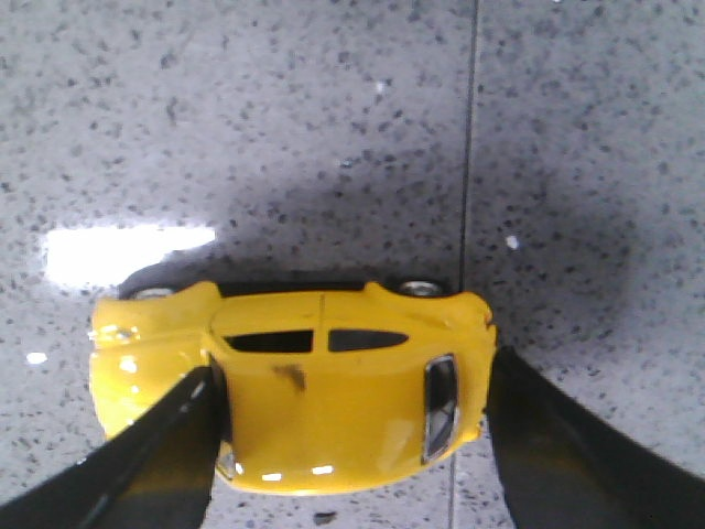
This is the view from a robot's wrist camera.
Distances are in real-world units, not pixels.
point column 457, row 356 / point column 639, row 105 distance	0.085m
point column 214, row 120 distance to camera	0.139m
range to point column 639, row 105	0.144m
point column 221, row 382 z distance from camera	0.109m
